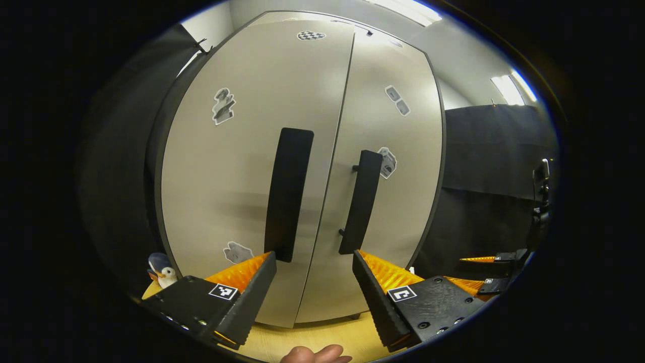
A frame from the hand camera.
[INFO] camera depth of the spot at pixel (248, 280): 81 millimeters
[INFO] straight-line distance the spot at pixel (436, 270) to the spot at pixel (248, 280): 688 millimeters
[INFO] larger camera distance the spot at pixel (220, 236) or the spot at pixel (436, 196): the spot at pixel (436, 196)
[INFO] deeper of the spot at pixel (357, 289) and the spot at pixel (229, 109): the spot at pixel (357, 289)
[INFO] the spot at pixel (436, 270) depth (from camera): 425 millimeters
